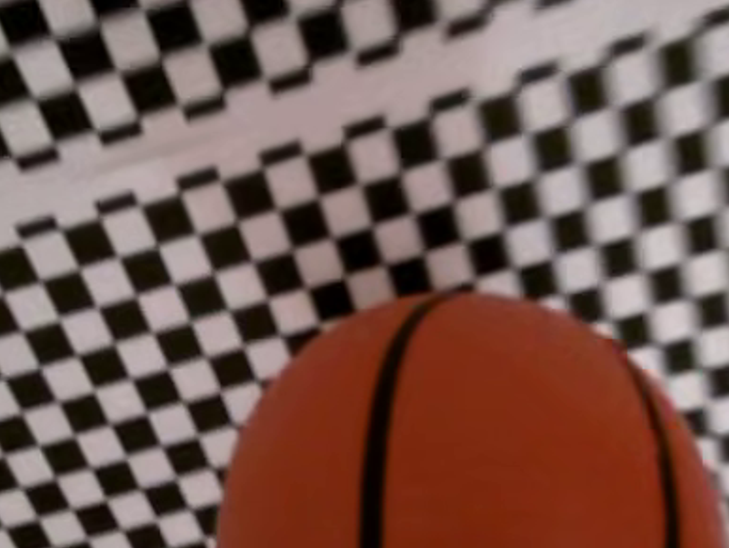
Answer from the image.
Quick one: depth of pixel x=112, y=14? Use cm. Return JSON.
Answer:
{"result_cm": 8.4}
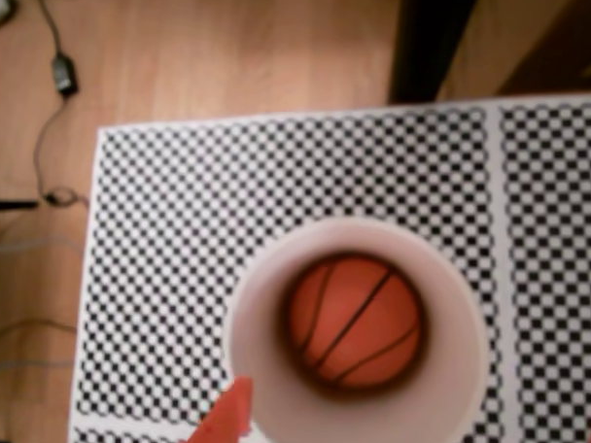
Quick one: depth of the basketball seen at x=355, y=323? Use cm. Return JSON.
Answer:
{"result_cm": 20.0}
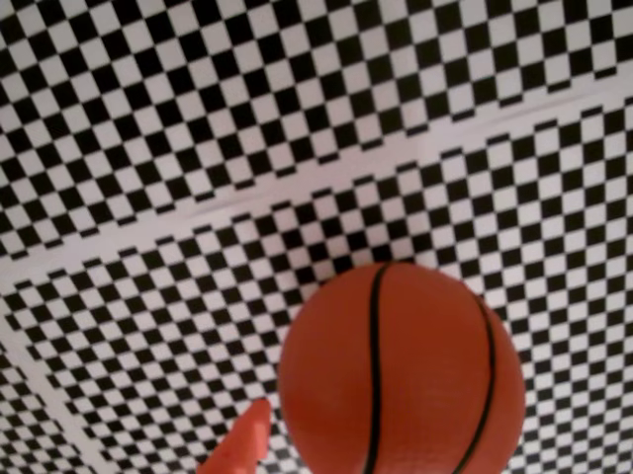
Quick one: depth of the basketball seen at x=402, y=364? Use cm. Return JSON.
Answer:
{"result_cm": 7.2}
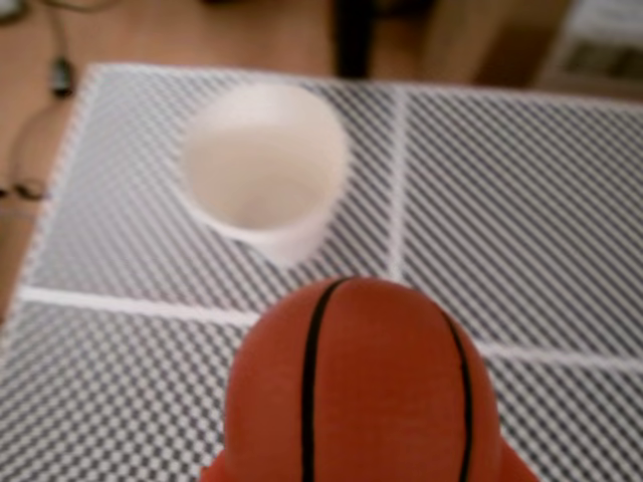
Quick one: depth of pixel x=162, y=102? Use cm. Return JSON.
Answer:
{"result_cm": 29.9}
